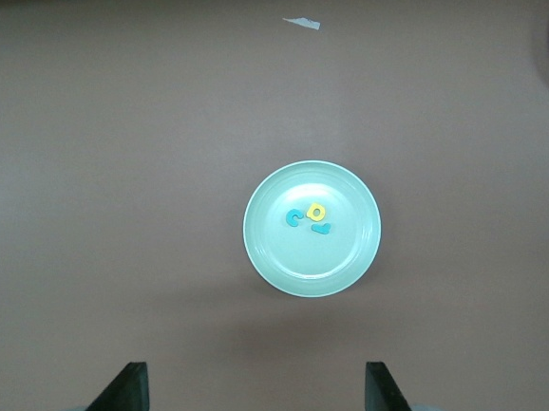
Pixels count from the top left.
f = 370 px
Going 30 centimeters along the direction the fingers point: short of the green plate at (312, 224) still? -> Yes
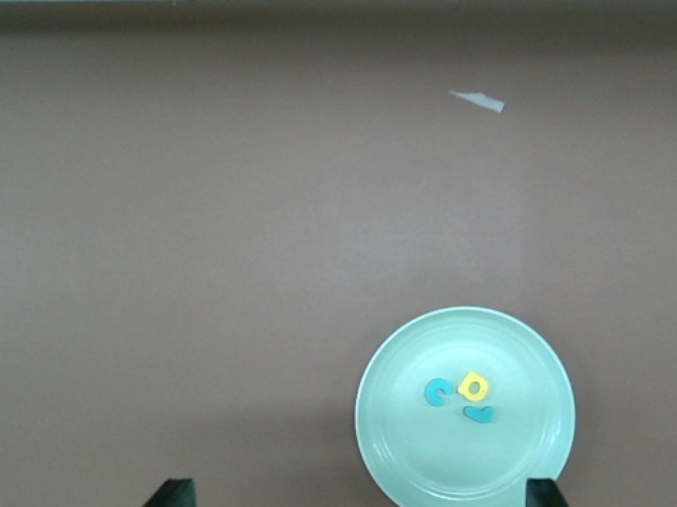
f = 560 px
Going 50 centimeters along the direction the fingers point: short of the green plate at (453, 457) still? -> No
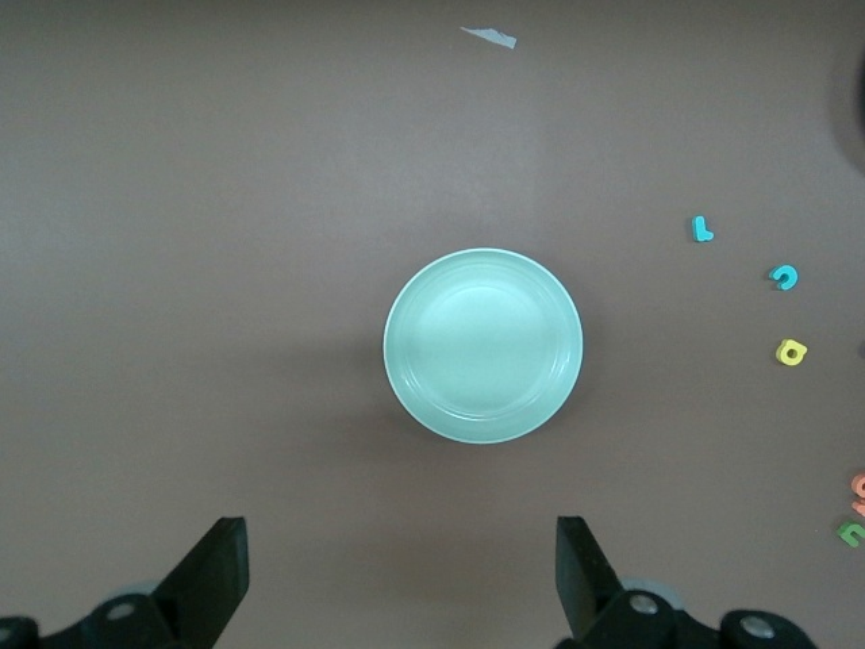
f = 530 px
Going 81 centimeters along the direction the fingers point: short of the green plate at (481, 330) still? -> No
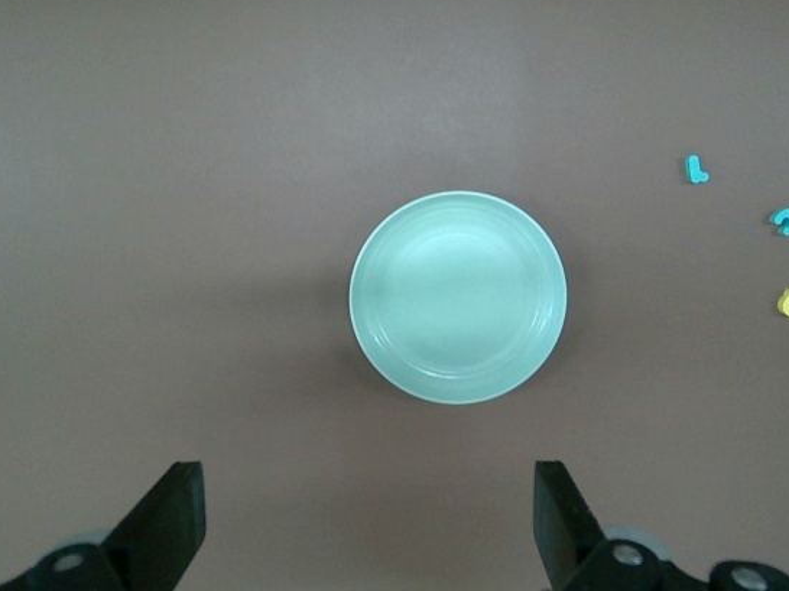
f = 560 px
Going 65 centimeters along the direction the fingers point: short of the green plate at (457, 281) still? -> No
